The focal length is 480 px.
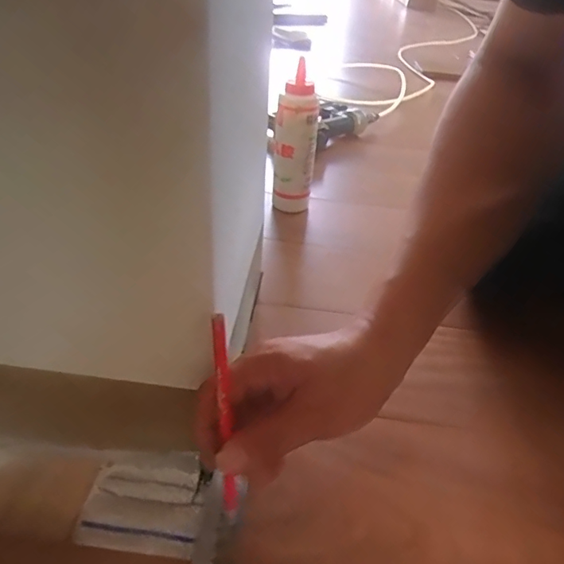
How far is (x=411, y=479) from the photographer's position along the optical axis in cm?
38.4

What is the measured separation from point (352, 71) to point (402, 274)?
1176mm

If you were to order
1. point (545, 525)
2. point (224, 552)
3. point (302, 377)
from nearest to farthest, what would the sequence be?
point (302, 377) < point (224, 552) < point (545, 525)

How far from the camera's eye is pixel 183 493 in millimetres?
387

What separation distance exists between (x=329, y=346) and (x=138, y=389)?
0.468 feet

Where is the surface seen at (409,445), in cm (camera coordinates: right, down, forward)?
(10.8, 13.7, 40.5)

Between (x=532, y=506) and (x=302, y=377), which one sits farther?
(x=532, y=506)

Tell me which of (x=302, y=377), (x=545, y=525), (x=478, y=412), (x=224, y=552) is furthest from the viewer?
(x=478, y=412)

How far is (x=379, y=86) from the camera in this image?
122.7 centimetres

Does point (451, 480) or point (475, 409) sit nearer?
point (451, 480)

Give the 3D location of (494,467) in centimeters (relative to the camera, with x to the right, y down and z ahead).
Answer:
(17.6, 15.3, 39.6)

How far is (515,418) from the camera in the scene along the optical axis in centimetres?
45.3

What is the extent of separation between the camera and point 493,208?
0.336 metres

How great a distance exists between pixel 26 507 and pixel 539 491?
15.55 inches

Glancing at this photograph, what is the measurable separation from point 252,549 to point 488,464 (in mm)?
204

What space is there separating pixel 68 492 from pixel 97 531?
0.127 ft

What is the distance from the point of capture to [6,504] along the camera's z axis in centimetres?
36.3

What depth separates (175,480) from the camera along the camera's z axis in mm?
395

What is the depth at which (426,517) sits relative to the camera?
36.1cm

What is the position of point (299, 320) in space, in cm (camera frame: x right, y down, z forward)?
(2.0, 4.1, 52.4)

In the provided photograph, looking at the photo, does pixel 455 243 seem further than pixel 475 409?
No

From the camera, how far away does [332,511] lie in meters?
0.361

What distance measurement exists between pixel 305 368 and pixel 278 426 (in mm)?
37
